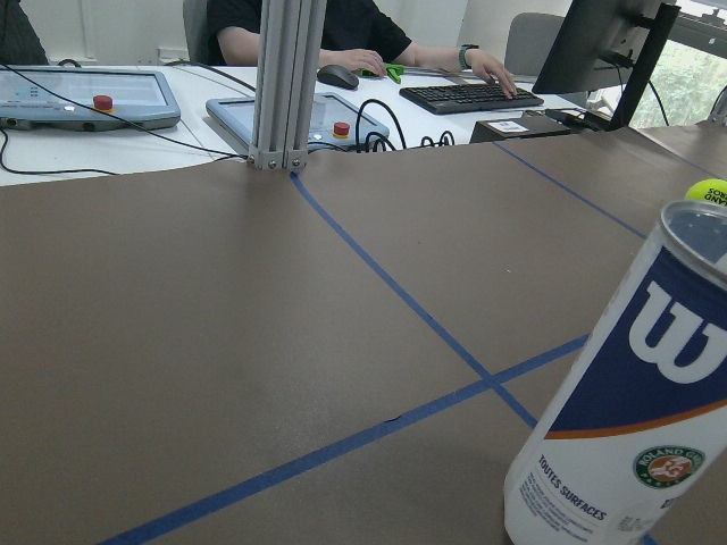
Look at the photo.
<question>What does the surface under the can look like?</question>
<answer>It's a flat brown surface with strips of blue tape crossing it.</answer>
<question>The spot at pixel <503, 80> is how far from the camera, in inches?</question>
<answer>about 57.1 inches</answer>
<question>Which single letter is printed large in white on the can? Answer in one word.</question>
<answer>W</answer>
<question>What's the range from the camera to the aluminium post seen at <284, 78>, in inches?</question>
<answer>about 22.9 inches</answer>
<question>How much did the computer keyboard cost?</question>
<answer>I can't tell the keyboard's price from the photo.</answer>
